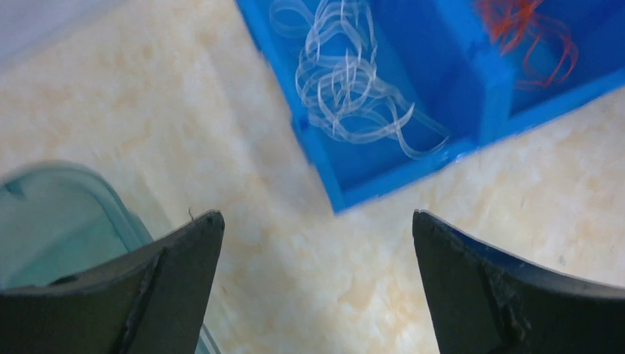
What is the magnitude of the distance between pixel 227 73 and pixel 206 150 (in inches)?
3.76

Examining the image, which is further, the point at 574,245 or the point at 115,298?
the point at 574,245

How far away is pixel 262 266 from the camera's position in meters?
0.335

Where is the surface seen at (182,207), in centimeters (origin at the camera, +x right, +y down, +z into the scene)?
(-14.2, 3.4, 35.5)

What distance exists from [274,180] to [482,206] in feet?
0.711

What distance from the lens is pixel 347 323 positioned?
1.039 feet

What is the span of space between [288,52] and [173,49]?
0.147 metres

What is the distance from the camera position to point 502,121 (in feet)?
0.875

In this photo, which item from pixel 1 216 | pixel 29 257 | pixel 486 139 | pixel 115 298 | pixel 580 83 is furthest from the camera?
pixel 29 257

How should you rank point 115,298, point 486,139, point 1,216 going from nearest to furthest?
point 115,298, point 486,139, point 1,216

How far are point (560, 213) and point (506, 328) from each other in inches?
12.55

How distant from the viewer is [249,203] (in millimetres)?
349

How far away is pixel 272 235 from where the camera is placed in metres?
0.340

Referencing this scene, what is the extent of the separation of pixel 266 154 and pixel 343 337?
20.3cm

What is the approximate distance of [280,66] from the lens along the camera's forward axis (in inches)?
10.07

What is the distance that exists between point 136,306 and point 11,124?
0.460 metres

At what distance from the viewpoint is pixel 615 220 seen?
31.3 cm

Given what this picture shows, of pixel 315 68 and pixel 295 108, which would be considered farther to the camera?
pixel 315 68

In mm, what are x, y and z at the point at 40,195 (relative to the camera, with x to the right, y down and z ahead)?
(-251, 17, 300)

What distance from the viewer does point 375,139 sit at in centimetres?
34.8

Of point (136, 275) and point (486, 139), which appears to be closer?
point (136, 275)

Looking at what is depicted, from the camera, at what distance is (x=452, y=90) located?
28.6 cm

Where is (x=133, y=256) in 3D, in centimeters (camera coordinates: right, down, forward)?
(-5.2, 2.3, 9.5)
